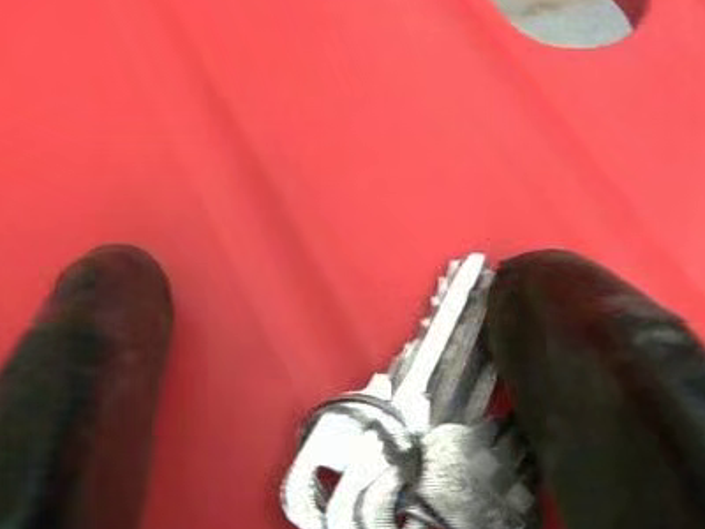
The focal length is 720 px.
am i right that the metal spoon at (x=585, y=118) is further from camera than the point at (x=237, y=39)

not visible

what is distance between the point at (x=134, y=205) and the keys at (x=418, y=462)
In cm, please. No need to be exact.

6

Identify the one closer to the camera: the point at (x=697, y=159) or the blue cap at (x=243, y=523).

not found

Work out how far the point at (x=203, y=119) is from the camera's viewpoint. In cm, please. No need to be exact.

12

